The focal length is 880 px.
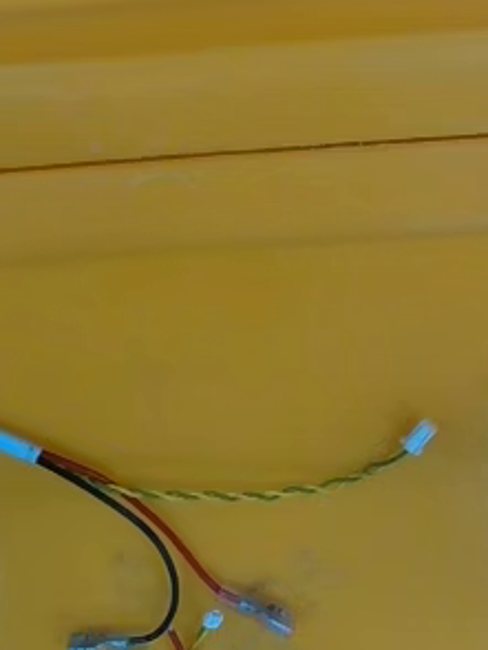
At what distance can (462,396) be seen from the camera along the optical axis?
8.63 inches

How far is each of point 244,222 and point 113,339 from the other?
0.274 feet

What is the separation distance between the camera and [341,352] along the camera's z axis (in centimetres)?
21.3

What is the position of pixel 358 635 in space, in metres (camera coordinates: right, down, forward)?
(0.032, 0.087, 0.246)

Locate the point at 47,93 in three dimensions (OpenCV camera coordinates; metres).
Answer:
(-0.028, -0.033, 0.125)

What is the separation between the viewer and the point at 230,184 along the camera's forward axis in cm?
13.1

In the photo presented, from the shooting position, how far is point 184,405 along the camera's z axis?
0.708ft

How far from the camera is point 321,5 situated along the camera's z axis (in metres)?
0.18

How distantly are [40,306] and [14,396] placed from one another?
0.082 ft

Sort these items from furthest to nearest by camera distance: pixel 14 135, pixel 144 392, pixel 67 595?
pixel 67 595 > pixel 144 392 > pixel 14 135

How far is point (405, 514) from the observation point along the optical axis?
23.1cm

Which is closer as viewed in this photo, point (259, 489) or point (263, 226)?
point (263, 226)

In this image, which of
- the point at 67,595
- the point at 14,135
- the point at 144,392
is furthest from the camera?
the point at 67,595

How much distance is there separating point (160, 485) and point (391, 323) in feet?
0.23

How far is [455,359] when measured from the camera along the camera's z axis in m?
0.21

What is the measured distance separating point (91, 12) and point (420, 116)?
0.09 metres

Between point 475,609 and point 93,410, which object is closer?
point 93,410

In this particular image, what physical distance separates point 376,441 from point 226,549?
50 mm

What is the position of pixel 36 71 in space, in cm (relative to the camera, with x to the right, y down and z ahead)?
(-3.0, -3.6, 12.4)

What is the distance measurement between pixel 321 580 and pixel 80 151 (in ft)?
0.50

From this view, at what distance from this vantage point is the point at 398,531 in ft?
0.77

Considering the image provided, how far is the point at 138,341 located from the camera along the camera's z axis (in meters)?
0.21
